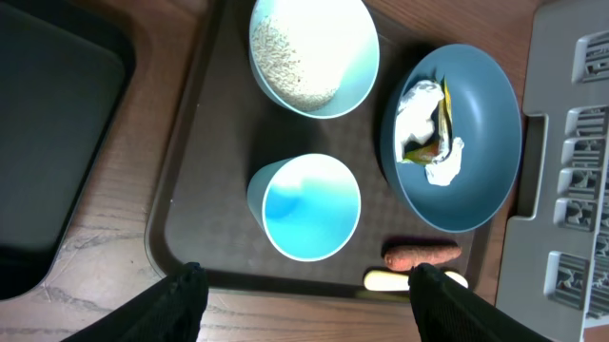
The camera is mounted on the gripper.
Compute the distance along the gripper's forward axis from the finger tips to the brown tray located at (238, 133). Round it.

19 cm

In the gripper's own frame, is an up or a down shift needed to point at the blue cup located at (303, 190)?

down

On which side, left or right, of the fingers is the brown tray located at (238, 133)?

left

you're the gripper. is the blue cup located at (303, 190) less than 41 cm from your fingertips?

yes

